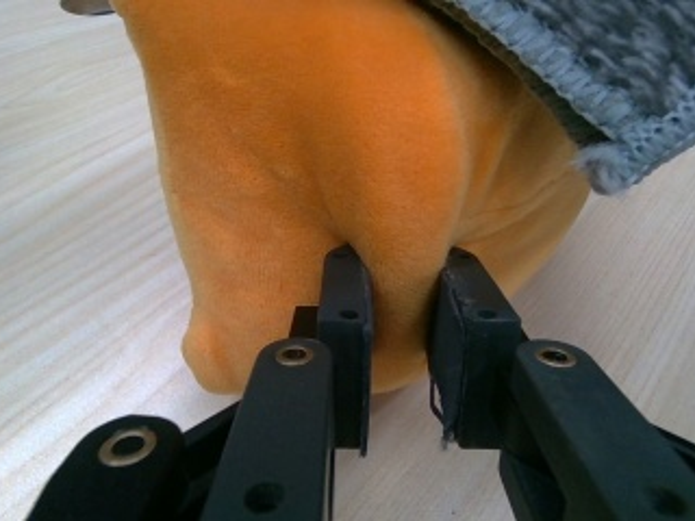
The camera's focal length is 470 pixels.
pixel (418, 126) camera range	9.3 cm
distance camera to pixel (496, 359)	7.5 cm
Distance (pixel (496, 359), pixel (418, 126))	4.7 cm
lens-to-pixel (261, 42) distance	9.5 cm
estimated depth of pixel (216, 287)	10.1 cm
